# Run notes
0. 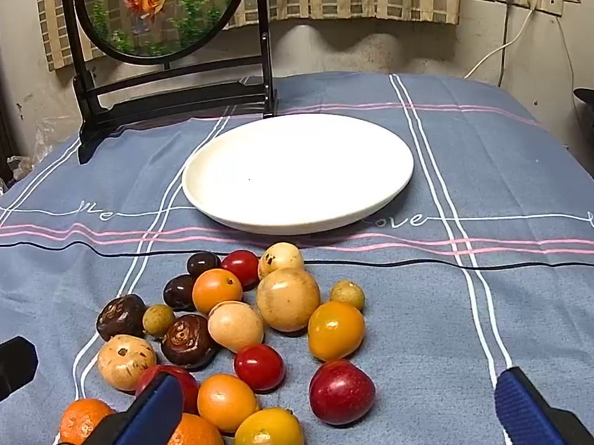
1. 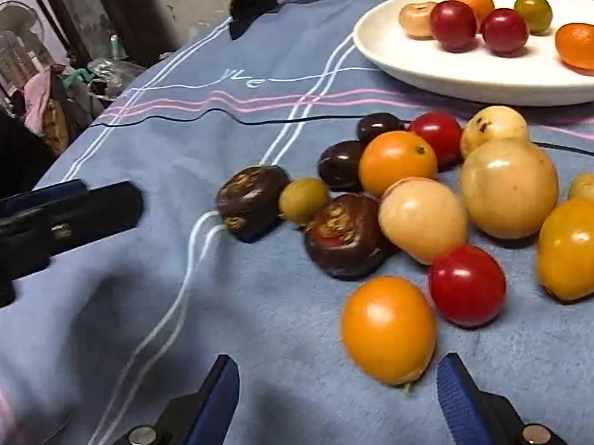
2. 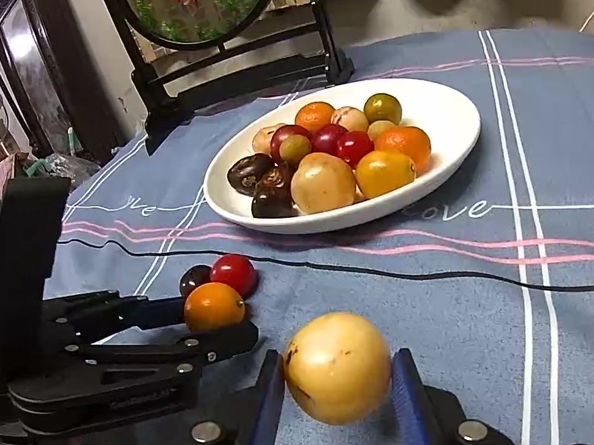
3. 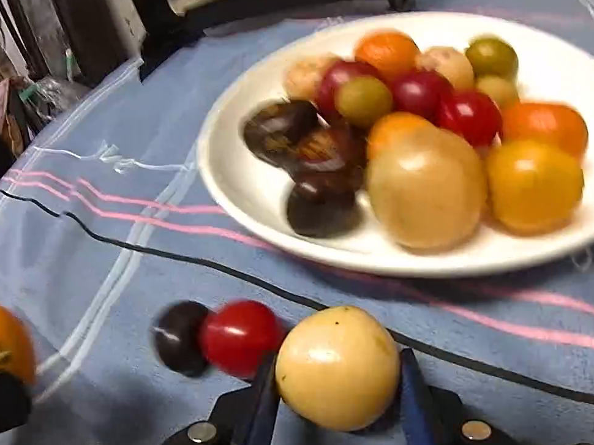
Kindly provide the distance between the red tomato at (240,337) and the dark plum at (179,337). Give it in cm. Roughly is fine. 3 cm
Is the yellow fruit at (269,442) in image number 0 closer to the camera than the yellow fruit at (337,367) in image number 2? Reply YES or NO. NO
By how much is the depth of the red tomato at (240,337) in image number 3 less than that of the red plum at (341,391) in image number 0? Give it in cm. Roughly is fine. 8 cm
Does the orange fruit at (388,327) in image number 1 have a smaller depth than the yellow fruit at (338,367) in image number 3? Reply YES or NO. NO
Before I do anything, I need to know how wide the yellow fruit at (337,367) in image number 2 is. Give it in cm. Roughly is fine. 4 cm
